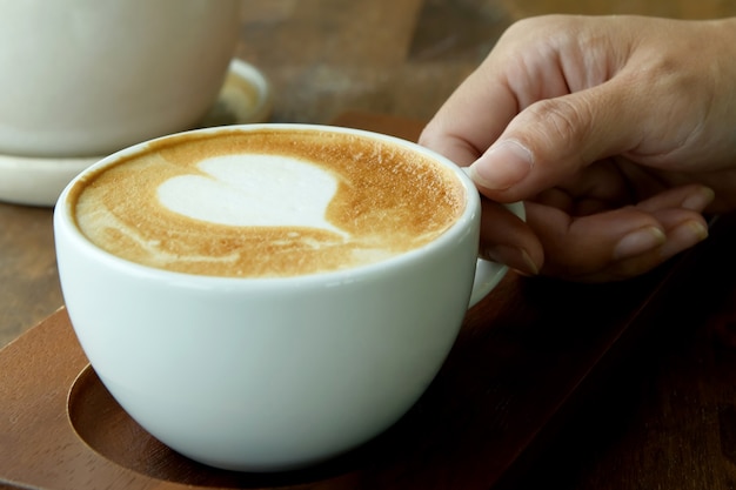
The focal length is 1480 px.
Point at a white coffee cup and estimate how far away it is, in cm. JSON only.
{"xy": [269, 326], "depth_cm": 32.4}
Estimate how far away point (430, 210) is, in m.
0.366
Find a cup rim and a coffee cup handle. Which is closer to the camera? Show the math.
Cup rim: pixel (262, 281), depth ~ 32.2 cm
Coffee cup handle: pixel (492, 268), depth ~ 40.8 cm
Depths: 32.2 < 40.8
Closer: cup rim
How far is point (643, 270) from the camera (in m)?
0.454
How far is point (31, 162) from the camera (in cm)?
52.5
